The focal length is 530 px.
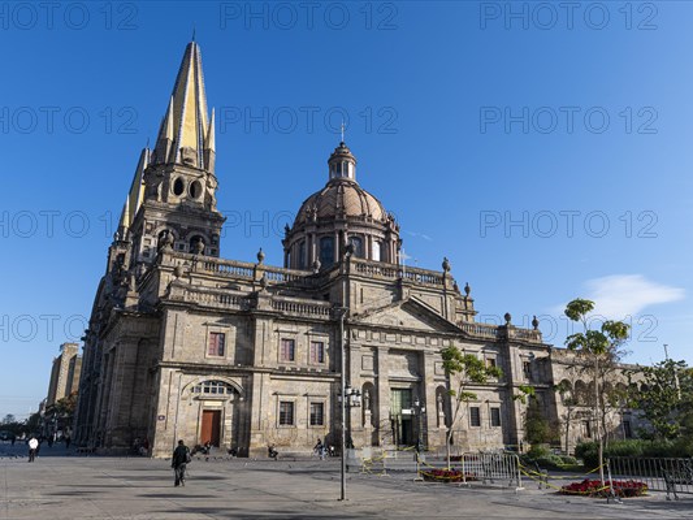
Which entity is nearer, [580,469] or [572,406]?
[580,469]

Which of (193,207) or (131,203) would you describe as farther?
(131,203)

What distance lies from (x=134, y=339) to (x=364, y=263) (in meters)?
17.7

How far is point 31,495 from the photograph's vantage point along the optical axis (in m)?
13.8

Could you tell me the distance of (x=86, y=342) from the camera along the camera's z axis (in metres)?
65.9

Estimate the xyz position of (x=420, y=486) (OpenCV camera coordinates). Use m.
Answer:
(2.55, 7.81, 18.20)

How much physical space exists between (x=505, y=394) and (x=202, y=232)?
1301 inches

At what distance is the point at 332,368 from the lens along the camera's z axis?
3809 centimetres

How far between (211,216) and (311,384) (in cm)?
2512

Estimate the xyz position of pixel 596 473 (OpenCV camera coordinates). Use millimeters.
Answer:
(11980, 10269, 25359)

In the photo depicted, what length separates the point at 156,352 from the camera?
119 feet

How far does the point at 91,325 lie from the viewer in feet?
217

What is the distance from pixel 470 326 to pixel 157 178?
114 ft

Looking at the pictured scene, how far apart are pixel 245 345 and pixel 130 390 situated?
831cm

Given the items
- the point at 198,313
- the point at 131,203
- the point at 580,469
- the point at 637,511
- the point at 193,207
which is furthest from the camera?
the point at 131,203

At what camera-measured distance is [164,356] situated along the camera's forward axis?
106 ft

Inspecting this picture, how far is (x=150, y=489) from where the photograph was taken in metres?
15.8

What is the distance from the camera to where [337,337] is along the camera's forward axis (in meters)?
39.1

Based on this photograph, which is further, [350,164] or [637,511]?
[350,164]

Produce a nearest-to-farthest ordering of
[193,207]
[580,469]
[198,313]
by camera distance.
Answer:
[580,469]
[198,313]
[193,207]

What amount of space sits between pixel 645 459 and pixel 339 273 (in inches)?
916

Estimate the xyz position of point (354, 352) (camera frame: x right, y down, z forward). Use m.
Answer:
(0.57, 6.76, 38.44)

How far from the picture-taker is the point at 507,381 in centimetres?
4483
